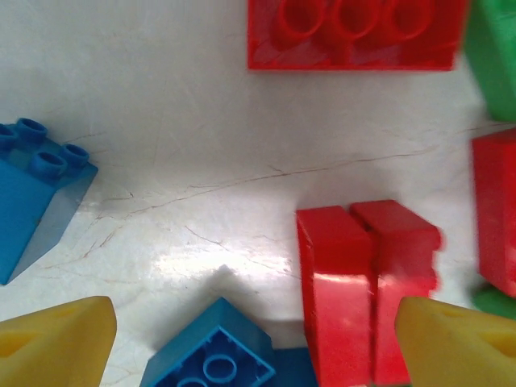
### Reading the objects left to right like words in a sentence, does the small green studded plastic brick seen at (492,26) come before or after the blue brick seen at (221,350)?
After.

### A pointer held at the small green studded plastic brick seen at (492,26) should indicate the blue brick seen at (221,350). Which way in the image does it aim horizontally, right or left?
Left.

